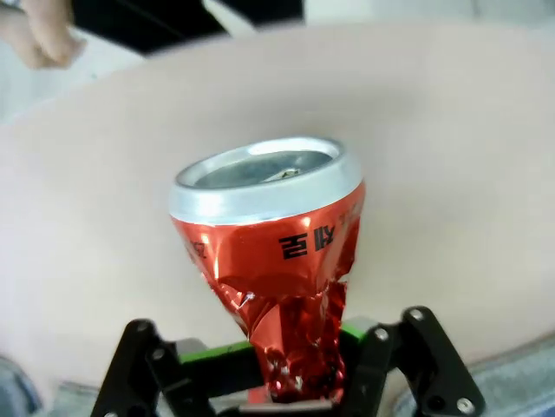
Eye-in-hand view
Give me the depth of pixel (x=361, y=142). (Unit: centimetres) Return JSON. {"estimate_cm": 18.6}
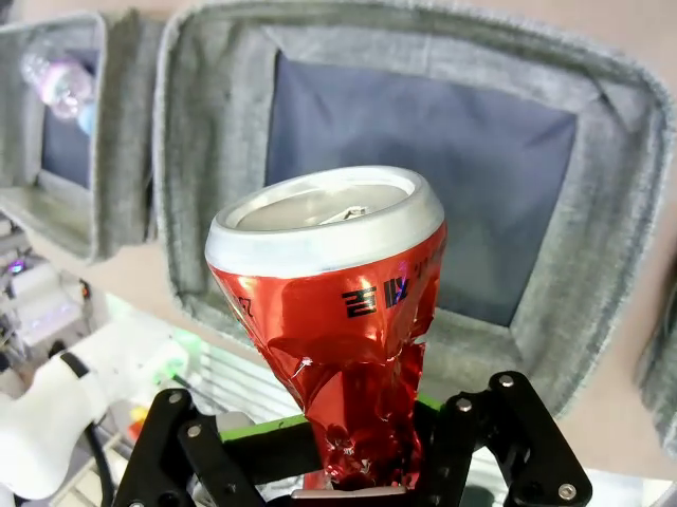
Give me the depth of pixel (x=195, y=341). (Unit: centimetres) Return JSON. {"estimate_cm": 59.2}
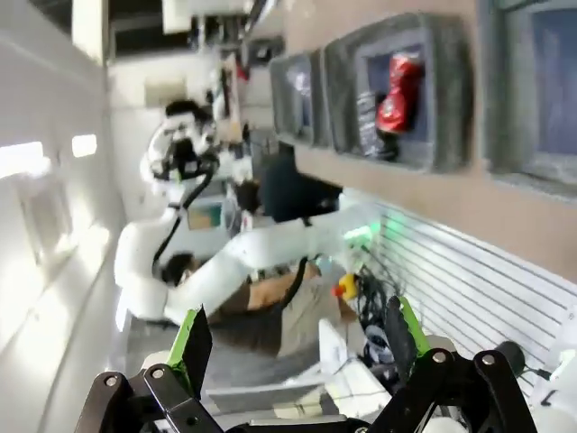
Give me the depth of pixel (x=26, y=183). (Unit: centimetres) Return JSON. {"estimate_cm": 213.0}
